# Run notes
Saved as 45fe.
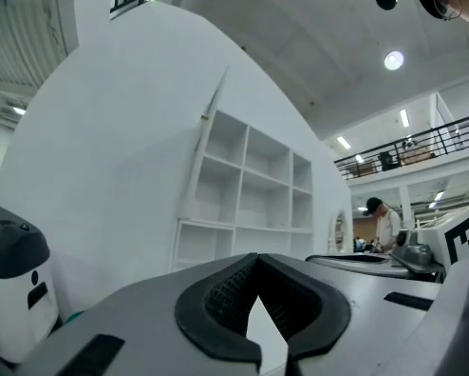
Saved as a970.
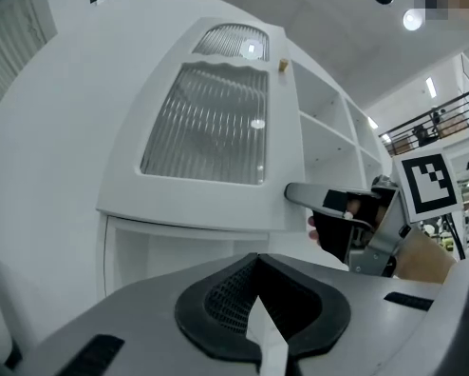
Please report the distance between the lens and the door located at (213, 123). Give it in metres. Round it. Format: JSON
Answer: {"result_m": 0.22}
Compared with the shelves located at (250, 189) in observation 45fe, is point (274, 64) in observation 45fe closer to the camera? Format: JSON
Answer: {"result": false}
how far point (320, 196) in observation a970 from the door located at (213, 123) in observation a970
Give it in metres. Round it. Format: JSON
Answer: {"result_m": 0.19}
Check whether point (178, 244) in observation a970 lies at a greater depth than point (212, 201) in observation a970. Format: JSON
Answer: {"result": true}
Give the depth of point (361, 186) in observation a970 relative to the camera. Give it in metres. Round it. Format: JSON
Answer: {"result_m": 0.40}
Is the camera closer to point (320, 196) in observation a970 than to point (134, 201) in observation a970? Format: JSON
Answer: {"result": true}
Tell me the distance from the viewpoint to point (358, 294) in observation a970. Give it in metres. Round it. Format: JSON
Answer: {"result_m": 0.04}
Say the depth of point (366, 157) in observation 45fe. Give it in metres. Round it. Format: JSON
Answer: {"result_m": 3.38}
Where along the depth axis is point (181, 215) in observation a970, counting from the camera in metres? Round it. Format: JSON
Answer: {"result_m": 0.17}
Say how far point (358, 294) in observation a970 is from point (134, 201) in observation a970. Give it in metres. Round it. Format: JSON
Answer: {"result_m": 0.23}
